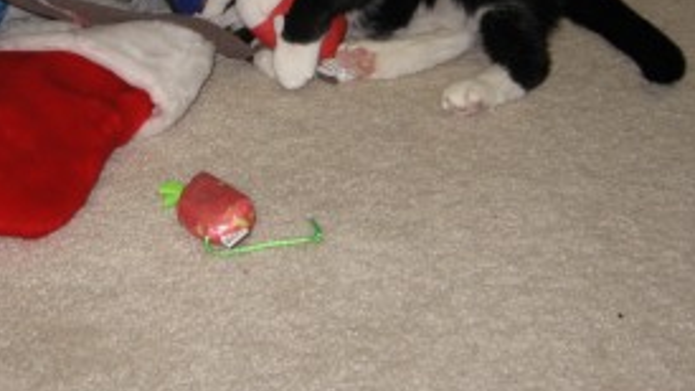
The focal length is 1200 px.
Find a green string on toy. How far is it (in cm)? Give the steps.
Location: (270, 245)
Opposite edges: (206, 252), (323, 234)
Size in the image = sqrt((323 - 206)^2 + (252 - 234)^2) = 118 px
Real size ≈ 9.2 cm
Depth = focal length * real size / size in the image = 1200 * 9.2 / 118 = 93.6 cm
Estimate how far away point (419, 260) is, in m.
0.911
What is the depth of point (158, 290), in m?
0.889
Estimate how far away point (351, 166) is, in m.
1.012
